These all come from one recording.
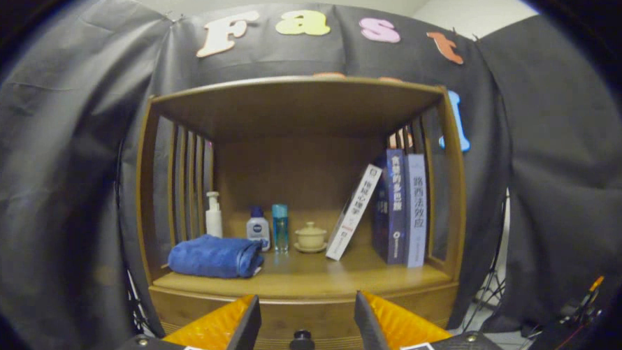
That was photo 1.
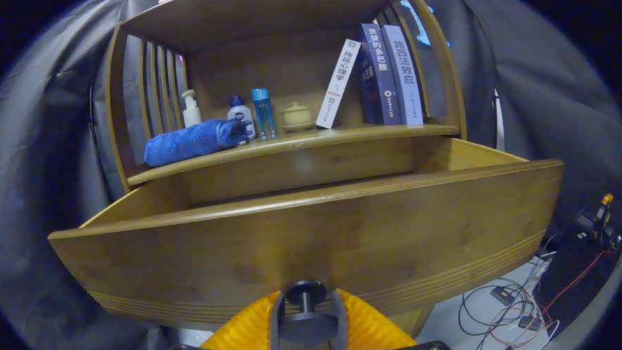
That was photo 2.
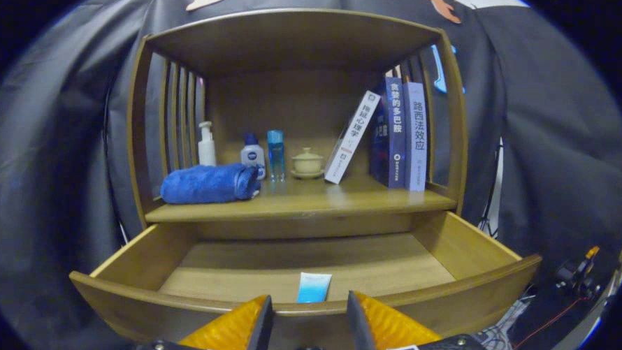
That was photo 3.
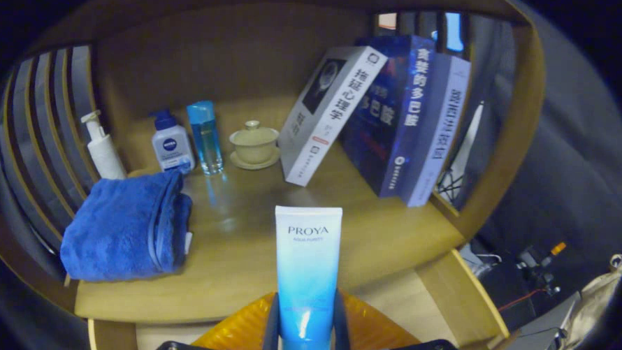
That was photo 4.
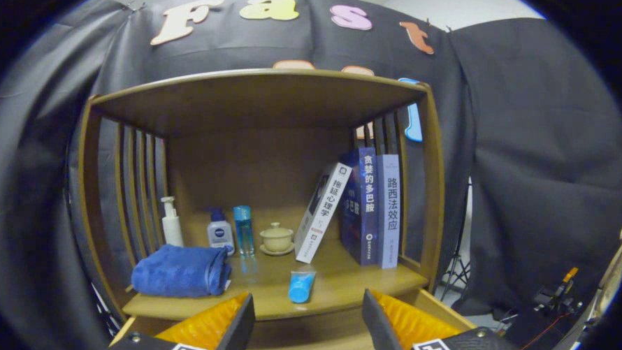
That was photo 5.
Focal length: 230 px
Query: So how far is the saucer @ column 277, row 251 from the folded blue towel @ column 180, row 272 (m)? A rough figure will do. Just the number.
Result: 0.25
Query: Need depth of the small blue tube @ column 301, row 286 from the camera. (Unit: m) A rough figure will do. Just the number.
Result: 0.29
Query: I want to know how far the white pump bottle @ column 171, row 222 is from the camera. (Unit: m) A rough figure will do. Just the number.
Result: 0.45
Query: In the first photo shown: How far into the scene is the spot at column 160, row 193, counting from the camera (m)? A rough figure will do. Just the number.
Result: 0.69
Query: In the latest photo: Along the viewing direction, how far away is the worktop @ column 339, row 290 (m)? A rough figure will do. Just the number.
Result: 0.32
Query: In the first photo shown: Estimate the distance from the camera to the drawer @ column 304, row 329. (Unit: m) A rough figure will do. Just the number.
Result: 0.27
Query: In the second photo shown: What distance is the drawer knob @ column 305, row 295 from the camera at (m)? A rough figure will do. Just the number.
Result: 0.12
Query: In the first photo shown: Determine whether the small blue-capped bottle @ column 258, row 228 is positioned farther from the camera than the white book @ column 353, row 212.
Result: Yes.
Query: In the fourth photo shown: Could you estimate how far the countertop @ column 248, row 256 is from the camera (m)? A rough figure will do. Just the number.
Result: 0.23
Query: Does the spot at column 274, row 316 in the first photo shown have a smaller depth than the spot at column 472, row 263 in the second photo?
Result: No.
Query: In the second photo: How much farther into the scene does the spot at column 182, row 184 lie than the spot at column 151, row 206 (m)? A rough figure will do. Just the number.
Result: 0.11
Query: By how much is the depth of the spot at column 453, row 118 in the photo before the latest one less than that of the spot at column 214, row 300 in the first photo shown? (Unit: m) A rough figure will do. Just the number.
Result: 0.04
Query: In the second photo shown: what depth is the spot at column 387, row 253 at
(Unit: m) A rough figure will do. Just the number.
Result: 0.13
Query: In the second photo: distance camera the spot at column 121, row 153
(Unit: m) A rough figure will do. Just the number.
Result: 0.27
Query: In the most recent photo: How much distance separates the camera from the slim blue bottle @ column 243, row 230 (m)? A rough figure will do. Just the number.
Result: 0.50
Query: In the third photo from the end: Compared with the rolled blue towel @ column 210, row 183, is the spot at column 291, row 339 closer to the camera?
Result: Yes.
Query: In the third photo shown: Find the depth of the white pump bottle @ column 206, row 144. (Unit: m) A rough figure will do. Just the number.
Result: 0.53
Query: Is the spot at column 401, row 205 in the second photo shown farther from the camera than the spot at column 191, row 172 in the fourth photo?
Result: No.
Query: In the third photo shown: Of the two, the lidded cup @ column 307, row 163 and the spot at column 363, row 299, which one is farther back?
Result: lidded cup @ column 307, row 163
